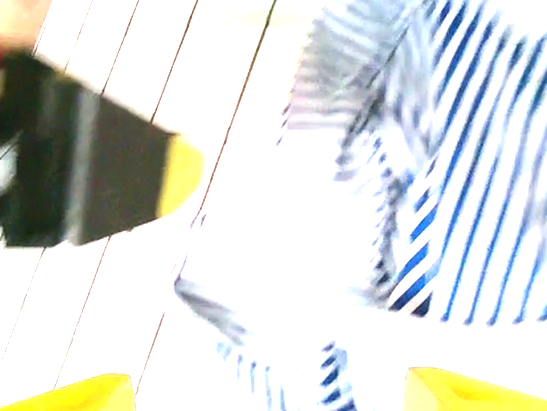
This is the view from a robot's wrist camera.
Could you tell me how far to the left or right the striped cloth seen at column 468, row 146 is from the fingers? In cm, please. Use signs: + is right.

10.5

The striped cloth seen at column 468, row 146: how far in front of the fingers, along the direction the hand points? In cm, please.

18.1

